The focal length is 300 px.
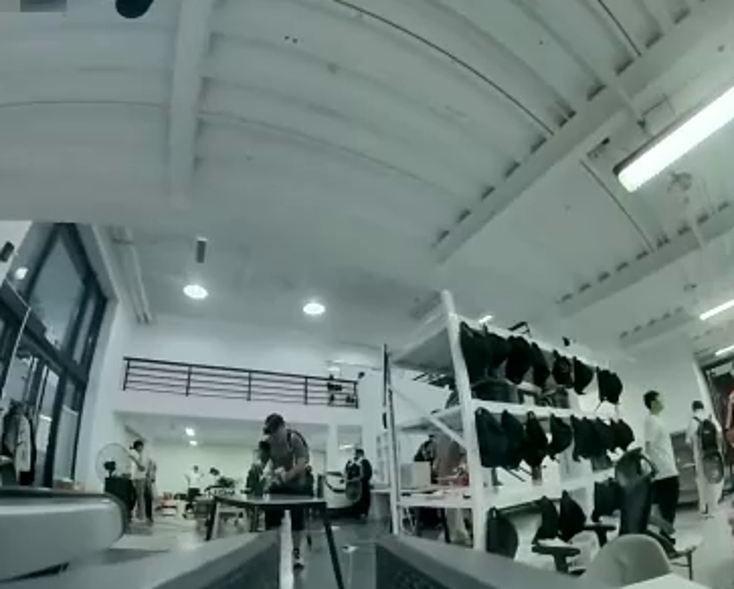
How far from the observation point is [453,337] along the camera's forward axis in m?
1.419

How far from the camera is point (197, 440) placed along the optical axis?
224.82 inches

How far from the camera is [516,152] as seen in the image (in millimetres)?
1953

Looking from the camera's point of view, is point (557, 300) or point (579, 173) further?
point (557, 300)

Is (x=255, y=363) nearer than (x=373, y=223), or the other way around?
(x=373, y=223)

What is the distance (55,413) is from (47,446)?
537 millimetres

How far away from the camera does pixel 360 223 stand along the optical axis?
2.413 metres

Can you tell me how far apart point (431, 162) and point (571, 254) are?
1.756m

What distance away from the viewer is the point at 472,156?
1.991 meters

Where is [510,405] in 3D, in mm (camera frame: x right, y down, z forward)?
(712, 503, 1370)

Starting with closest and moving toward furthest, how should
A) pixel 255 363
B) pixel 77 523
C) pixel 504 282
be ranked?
pixel 77 523
pixel 504 282
pixel 255 363

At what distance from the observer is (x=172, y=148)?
1459mm

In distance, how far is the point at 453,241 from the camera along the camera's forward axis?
2458 mm

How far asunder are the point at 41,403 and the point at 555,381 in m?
5.969

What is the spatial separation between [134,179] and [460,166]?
2096 mm

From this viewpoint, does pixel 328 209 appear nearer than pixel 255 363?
Yes

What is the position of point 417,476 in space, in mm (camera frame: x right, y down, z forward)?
(570, 1822, 2758)

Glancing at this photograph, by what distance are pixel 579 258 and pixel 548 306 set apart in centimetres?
91.6

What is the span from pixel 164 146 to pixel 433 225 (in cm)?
193.6

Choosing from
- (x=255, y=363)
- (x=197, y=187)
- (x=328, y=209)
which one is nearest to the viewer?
(x=197, y=187)

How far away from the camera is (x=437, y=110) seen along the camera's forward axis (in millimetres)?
1724

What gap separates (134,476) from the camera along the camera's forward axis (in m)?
4.105

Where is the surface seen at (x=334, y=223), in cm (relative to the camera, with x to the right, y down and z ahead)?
(-23.1, -52.7, 231.3)
